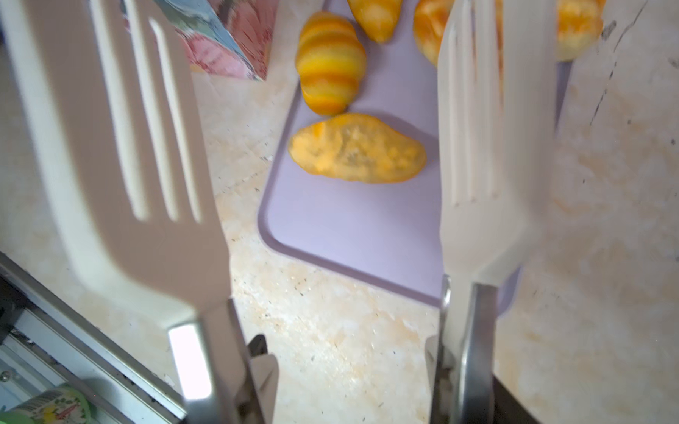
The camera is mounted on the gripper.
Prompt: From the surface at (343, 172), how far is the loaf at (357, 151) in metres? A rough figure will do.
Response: 0.02 m

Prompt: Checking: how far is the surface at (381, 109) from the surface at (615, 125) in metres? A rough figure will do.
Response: 0.25 m

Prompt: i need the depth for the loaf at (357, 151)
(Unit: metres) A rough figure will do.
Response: 0.23 m

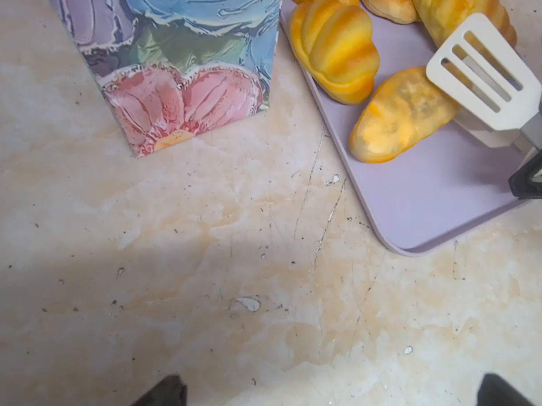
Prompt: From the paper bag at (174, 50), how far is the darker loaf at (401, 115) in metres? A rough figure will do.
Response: 0.17 m

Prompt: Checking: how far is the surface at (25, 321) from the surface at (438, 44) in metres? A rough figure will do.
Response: 0.40 m

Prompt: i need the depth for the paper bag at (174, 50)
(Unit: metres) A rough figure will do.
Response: 0.17 m

